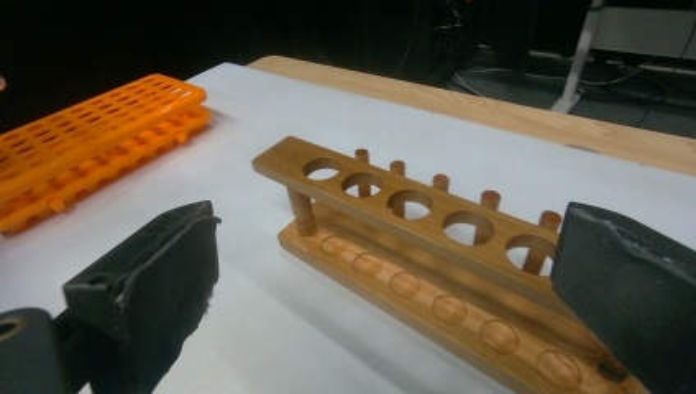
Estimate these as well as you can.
Along the viewing direction, how far away is point <112, 58>? Use a full sentence. Answer: Measured from the camera, point <112, 58> is 0.962 meters away.
How far is point <501, 171> from me, looking through this camera? Use a full sentence. Answer: The camera is separated from point <501, 171> by 0.319 meters.
Can you tell how far point <670, 360> is from the camera? Use a full sentence. Answer: From the lens, point <670, 360> is about 0.061 meters away.
How do point <212, 327> and point <130, 56> compare, which is closer to the camera? Use a full sentence. Answer: Between point <212, 327> and point <130, 56>, the one closer to the camera is point <212, 327>.
